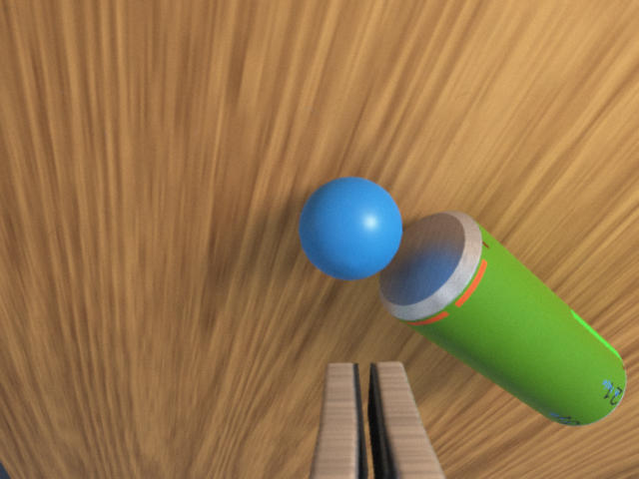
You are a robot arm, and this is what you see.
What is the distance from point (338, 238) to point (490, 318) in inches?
2.7
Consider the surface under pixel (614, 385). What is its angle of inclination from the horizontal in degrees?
49
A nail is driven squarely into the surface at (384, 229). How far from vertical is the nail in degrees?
52
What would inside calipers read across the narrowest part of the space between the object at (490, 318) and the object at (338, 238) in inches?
0.3
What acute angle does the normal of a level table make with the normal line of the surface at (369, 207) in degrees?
65
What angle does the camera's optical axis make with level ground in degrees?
48
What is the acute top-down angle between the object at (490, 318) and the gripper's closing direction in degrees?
43
